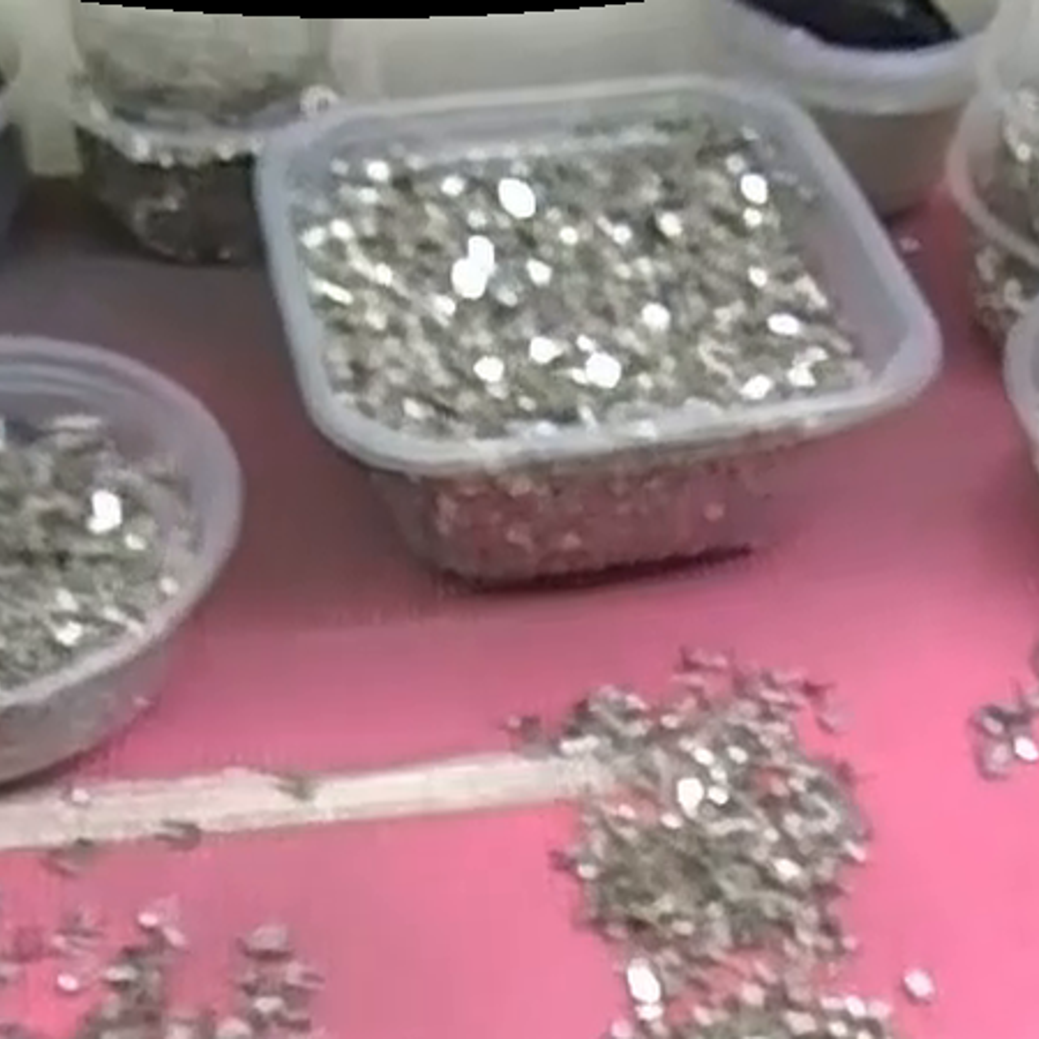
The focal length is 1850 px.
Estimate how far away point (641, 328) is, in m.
0.53
